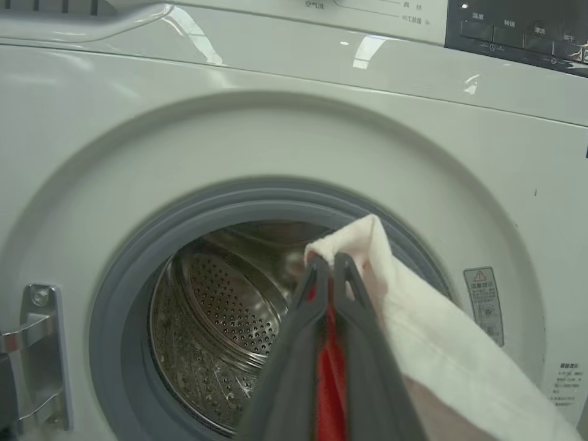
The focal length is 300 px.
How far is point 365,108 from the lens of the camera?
21.7cm

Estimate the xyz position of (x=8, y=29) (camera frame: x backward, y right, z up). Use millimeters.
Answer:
(-221, -196, 132)

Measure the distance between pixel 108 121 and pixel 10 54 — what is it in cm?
8.0

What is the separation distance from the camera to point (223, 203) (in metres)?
0.245

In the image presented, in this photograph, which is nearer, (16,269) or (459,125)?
(459,125)

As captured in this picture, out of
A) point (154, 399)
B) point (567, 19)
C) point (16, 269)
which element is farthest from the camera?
point (154, 399)

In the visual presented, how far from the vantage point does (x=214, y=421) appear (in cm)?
36.9

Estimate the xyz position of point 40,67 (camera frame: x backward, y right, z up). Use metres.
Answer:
(-0.223, -0.174, 0.105)

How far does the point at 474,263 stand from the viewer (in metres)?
0.243

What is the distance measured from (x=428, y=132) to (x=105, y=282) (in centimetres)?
28.3

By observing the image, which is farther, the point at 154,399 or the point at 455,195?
the point at 154,399

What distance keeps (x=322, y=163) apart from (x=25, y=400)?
0.312 m

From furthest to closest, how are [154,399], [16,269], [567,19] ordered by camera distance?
[154,399] > [16,269] > [567,19]

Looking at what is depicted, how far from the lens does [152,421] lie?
0.304 m

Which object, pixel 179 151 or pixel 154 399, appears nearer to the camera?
pixel 179 151

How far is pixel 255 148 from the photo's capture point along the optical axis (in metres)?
0.238

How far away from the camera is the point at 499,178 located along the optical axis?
0.216 metres

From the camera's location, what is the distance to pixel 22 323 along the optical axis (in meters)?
0.260

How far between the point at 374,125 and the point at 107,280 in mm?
248

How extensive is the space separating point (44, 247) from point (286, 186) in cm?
20.1

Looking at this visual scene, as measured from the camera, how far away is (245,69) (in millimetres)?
218

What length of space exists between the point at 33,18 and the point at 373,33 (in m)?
0.235

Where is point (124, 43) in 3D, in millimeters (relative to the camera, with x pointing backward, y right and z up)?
(-218, -115, 121)
